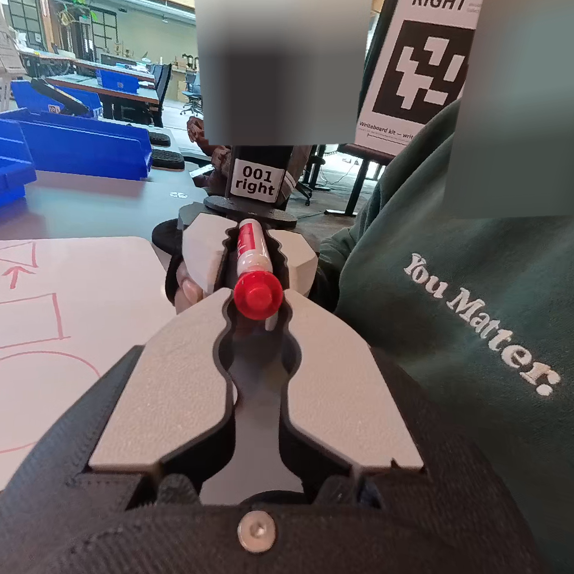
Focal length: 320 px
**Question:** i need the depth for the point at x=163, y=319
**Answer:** 11.8 inches.

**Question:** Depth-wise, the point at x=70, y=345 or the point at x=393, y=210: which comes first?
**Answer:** The point at x=70, y=345.

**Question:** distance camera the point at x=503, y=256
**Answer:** 7.9 inches.

